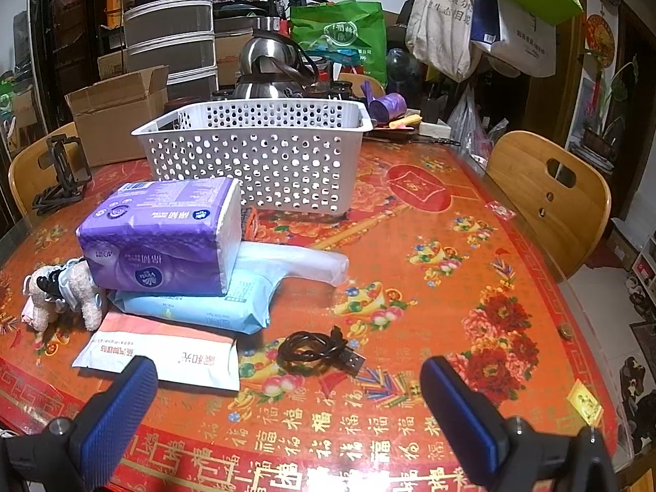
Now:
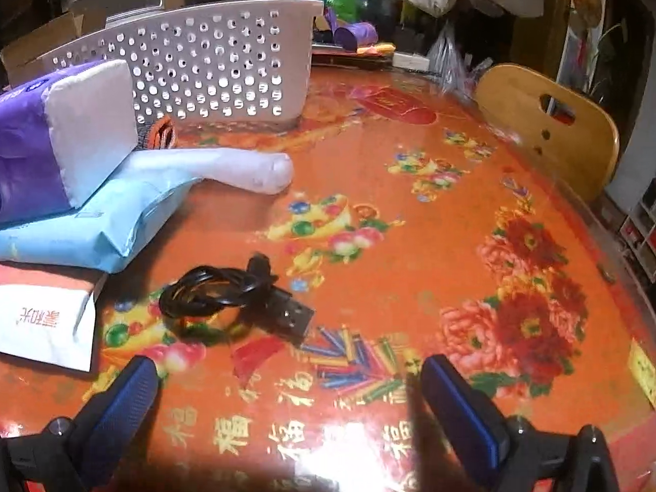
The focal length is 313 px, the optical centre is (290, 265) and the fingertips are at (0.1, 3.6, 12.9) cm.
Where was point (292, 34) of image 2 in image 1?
[349, 155]
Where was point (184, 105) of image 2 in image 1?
[263, 196]
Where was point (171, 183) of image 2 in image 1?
[277, 277]
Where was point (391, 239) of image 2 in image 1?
[408, 315]
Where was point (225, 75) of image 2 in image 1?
[298, 180]
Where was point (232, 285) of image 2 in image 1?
[320, 344]
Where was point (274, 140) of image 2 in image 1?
[331, 231]
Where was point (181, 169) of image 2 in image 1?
[278, 264]
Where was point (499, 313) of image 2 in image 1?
[470, 361]
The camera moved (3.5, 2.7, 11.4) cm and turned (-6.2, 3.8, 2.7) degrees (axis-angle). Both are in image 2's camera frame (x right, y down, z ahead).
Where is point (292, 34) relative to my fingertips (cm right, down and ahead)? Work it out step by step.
Match in image 1: (349, 155)
Lens distortion: too large to triangulate
Depth by eye ≈ 19.8 cm
Right of the camera ≈ 0.2 cm
Down from the camera ≈ -18.3 cm
From the fingertips = (right, down, depth) - fingertips = (0.2, -18.3, 19.8) - (0.1, 3.6, 12.9) = (0.1, -21.9, 6.9) cm
Between the fingers? no
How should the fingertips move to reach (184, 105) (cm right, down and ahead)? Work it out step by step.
Match in image 1: (263, 196)
Lens distortion: too large to triangulate
Depth by eye ≈ 24.8 cm
Right of the camera ≈ -9.7 cm
Down from the camera ≈ -14.7 cm
From the fingertips = (right, down, depth) - fingertips = (-9.7, -14.7, 24.8) - (0.1, 3.6, 12.9) = (-9.8, -18.3, 11.9) cm
Between the fingers? no
